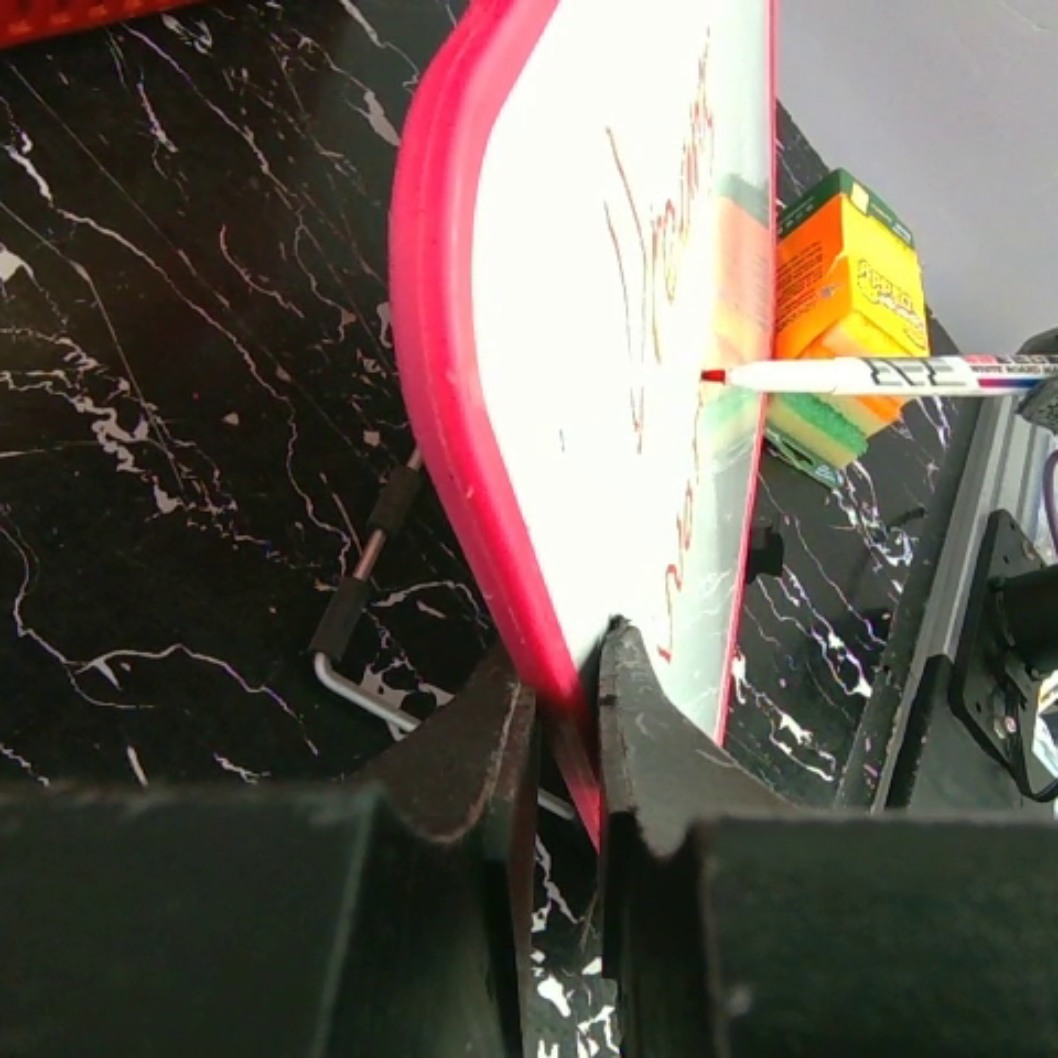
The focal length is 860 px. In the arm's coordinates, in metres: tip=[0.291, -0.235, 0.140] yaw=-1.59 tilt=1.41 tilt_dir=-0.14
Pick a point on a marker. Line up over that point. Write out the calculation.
Marker: pixel (847, 375)
Where the gripper would land: (563, 648)
Error right in the image ≈ 0.081 m
Error up in the image ≈ 0.092 m
Image right, in the arm's axes = (cos(yaw), sin(yaw)) = (cos(-1.59), sin(-1.59)) = (-0.019, -1.000)
Image up, in the arm's axes = (-sin(yaw), cos(yaw)) = (1.000, -0.019)
Move = error right * image right + error up * image up = 0.081 * (-0.019, -1.000) + 0.092 * (1.000, -0.019) = (0.090, -0.083) m
Target = tip + move = (0.291, -0.235) + (0.090, -0.083) = (0.381, -0.318) m
Distance to move = sqrt(0.090^2 + (-0.083)^2) = 0.122 m
Lined up before moving (within 0.02 m)? 0.122 >= 0.02, so no
